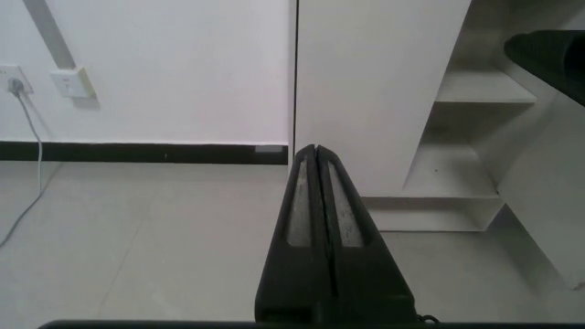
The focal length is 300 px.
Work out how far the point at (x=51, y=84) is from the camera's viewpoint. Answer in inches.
The depth is 27 inches.
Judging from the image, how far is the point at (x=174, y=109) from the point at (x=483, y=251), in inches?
About 31 inches apart.
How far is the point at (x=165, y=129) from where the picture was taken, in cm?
Depth: 75 centimeters.
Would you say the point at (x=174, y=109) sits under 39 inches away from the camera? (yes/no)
yes
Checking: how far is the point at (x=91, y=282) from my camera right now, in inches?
22 inches from the camera.
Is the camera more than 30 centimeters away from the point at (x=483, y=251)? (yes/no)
yes
